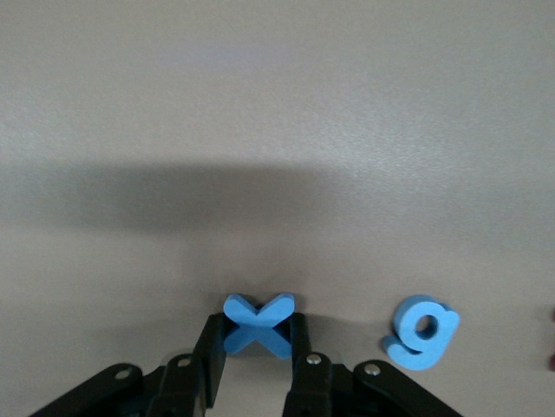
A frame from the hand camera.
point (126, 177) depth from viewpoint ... 0.15 metres
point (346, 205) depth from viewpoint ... 0.15 metres
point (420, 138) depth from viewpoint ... 0.15 metres
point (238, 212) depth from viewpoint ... 0.15 metres
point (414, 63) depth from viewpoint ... 0.14 metres
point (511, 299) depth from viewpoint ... 0.15 metres
